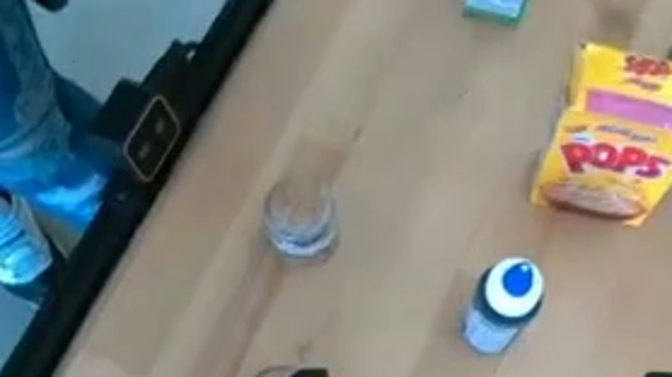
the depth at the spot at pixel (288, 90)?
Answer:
54 centimetres.
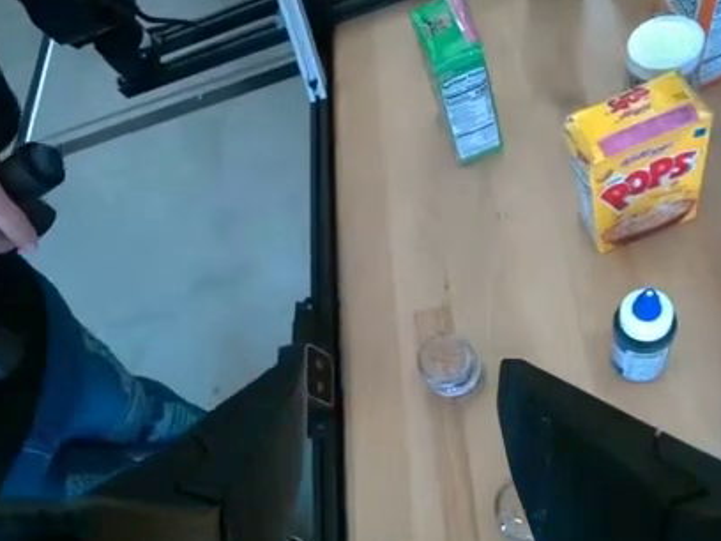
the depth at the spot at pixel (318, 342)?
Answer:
47 centimetres.
